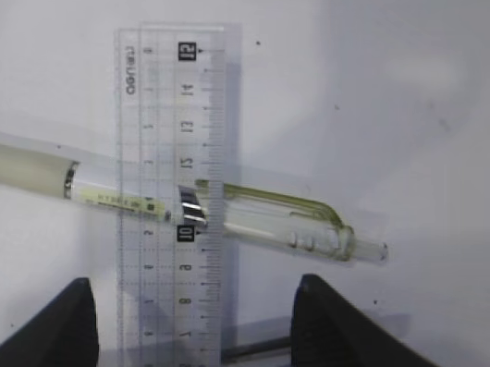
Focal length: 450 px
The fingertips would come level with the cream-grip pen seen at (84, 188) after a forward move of 2.1 centimetres.
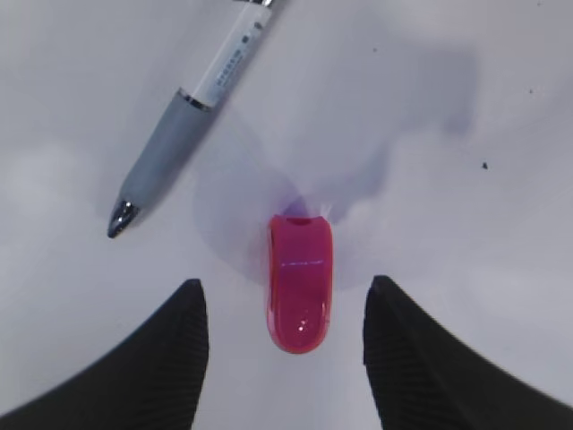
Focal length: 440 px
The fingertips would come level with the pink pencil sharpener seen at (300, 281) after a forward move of 0.9 centimetres.
